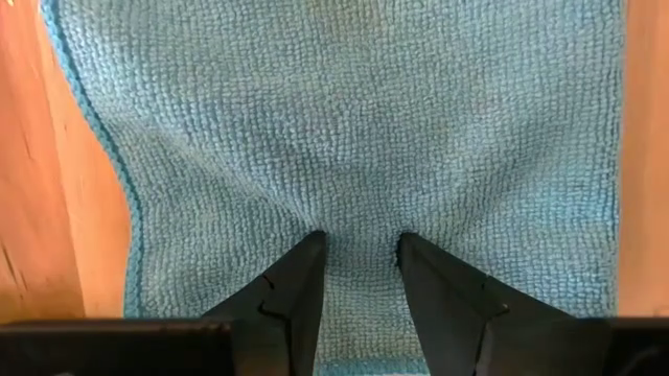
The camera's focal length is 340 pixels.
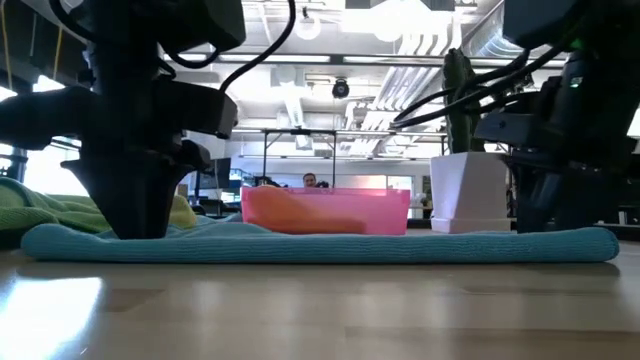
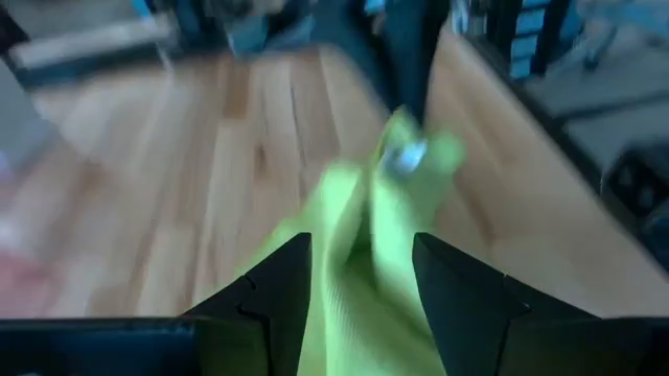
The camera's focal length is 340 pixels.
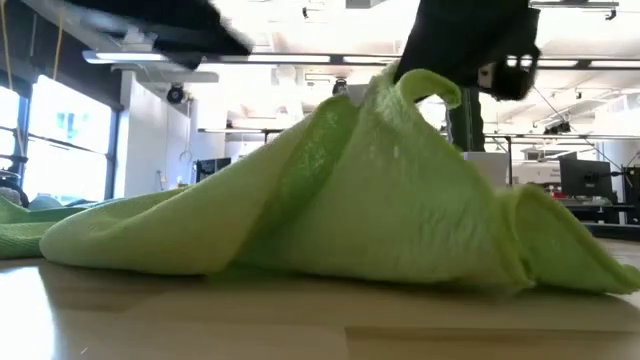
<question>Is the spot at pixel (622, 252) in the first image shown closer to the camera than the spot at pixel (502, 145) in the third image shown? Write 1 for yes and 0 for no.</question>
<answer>1</answer>
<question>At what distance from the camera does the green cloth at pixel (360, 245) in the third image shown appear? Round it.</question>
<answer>9 inches.</answer>
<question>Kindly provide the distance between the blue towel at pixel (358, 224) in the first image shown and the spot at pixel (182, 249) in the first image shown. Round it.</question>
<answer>2 inches.</answer>
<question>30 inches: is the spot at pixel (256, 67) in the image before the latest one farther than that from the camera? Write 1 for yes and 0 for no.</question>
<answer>0</answer>
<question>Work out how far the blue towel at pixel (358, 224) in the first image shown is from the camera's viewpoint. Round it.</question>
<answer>4 inches.</answer>
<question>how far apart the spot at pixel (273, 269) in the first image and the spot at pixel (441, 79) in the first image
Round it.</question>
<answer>3 inches.</answer>
